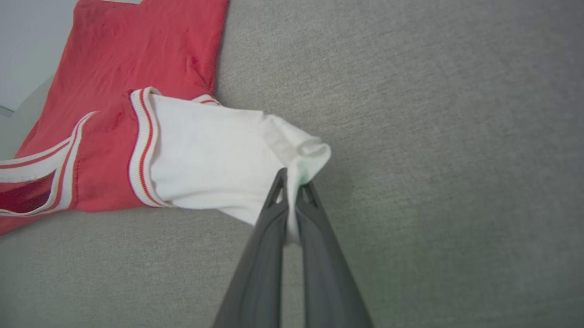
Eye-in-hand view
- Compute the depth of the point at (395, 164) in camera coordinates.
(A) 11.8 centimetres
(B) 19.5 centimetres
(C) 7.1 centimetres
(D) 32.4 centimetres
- A
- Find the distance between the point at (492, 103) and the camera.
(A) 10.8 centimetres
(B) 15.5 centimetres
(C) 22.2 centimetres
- A
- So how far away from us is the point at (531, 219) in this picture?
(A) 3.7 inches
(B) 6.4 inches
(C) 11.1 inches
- A
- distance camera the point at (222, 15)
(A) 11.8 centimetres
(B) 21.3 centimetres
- B
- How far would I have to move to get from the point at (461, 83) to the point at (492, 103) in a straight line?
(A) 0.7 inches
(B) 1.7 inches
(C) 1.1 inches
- A
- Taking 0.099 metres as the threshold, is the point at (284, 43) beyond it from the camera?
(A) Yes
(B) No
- A
